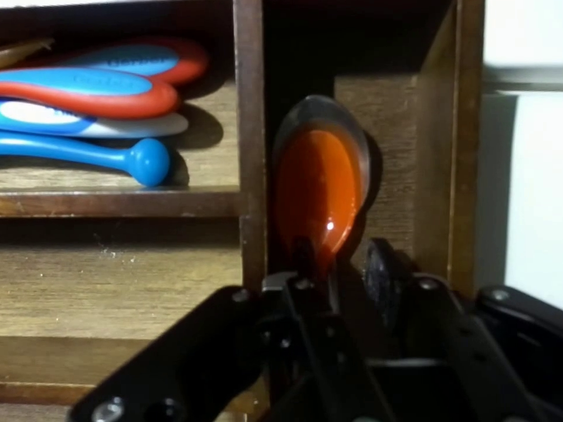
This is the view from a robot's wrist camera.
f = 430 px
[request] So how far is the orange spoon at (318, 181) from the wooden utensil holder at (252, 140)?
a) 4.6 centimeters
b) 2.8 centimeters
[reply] a)
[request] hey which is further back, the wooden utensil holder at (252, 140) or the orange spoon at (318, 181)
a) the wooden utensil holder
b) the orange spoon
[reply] b)
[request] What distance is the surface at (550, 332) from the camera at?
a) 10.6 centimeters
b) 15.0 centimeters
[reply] a)
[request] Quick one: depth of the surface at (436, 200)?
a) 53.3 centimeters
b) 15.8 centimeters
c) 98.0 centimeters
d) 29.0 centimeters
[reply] b)
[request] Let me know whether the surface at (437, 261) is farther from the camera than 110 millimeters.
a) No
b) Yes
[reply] b)
